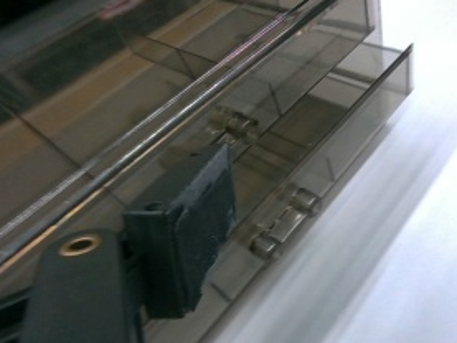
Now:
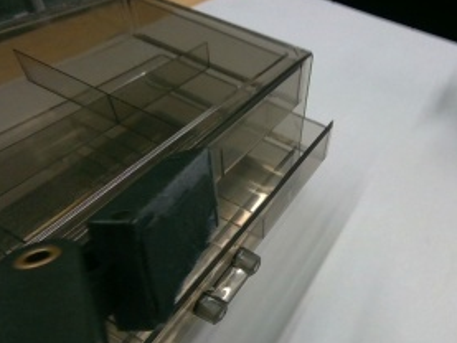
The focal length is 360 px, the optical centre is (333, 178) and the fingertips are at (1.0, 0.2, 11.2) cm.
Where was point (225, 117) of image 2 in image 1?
[261, 51]
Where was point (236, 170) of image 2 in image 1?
[298, 111]
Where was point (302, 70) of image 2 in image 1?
out of view
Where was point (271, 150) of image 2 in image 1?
[343, 89]
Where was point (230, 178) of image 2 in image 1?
[292, 118]
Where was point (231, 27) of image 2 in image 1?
out of view
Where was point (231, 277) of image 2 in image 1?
[288, 218]
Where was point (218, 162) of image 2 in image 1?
[270, 100]
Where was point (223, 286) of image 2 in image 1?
[280, 226]
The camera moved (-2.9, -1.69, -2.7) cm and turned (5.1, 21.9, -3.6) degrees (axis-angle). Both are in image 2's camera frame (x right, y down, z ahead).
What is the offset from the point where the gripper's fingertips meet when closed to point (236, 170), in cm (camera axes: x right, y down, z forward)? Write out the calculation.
In image 1: (298, 111)
Lens distortion: small
Without the rotation = (298, 111) rotated by (-5.1, -21.9, 3.6) degrees = (152, 131)
Disparity in x = 152 - 236 = -84 px
Pixels from centre = 152 - 333 = -181 px
Depth = (focal length * move right - pixels from centre * move ahead) / disparity = (360 * (-2.9) - (-181) * (-2.7)) / (-84) = (-1044 - 488.7) / (-84) = -1532.7 / (-84) = 18.2 cm
Right of the camera = (x - centre x) * depth / focal length = (236 - 333) * 18.2 / 360 = -4.9 cm
Down from the camera = (y - centre y) * depth / focal length = (170 - 178) * 18.2 / 360 = -0.4 cm
Offset = (right, down, depth) - fingertips = (-4.9, -0.4, 18.2) - (1.0, 0.2, 11.2) = (-5.9, -0.6, 7.0) cm
Between the fingers? no
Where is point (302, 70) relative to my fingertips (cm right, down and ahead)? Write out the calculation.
In image 1: out of view, so can't triangulate
Depth by eye: about 20.3 cm
Right of the camera = (x - centre x) * depth / focal length = (302 - 333) * 20.3 / 360 = -1.7 cm
Down from the camera = (y - centre y) * depth / focal length = (70 - 178) * 20.3 / 360 = -6.1 cm
Offset = (right, down, depth) - fingertips = (-1.7, -6.1, 20.3) - (1.0, 0.2, 11.2) = (-2.7, -6.3, 9.1) cm
Between the fingers? no
